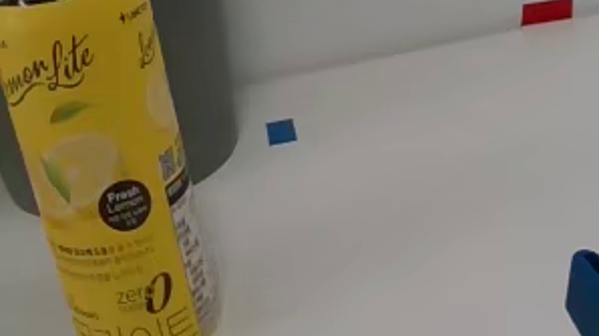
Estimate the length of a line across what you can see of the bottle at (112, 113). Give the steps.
Actual span: about 6.0 cm
Edges: (18, 136), (170, 100)
Span in the image = sqrt((170 - 18)^2 + (136 - 100)^2) = 156 px
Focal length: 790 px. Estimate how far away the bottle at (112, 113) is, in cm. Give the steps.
Distance from the camera = focal length * actual span / span in the image = 790 * 6.0 / 156 = 30.4 cm
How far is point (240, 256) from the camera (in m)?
0.406
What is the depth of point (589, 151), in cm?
44.5
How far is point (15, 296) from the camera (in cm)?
40.4
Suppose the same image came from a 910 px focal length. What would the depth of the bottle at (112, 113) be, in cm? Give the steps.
Distance from the camera = focal length * actual span / span in the image = 910 * 6.0 / 156 = 35.0 cm
